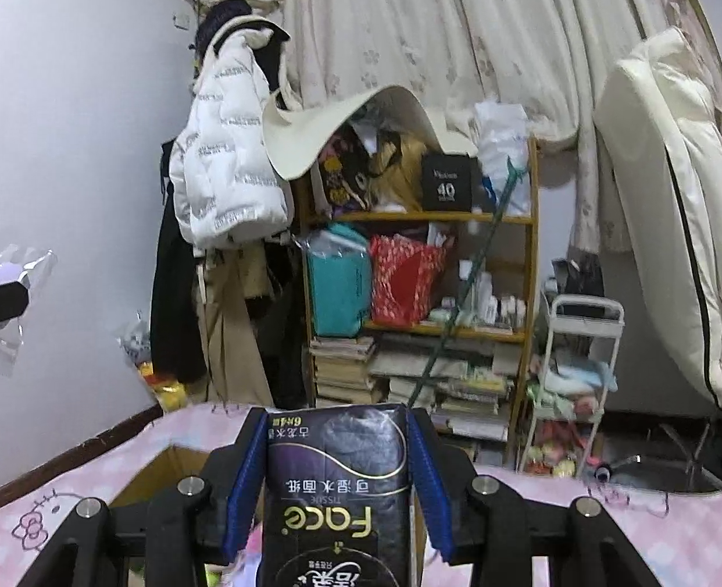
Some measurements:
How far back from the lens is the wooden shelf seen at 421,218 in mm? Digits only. 970
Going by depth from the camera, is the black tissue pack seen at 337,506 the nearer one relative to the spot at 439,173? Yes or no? yes
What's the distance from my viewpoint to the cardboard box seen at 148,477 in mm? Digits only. 256
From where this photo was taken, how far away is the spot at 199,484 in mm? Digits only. 68
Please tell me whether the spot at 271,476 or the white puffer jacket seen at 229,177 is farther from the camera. white puffer jacket seen at 229,177
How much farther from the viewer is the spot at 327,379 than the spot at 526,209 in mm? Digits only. 275
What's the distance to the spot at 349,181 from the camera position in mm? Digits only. 1037
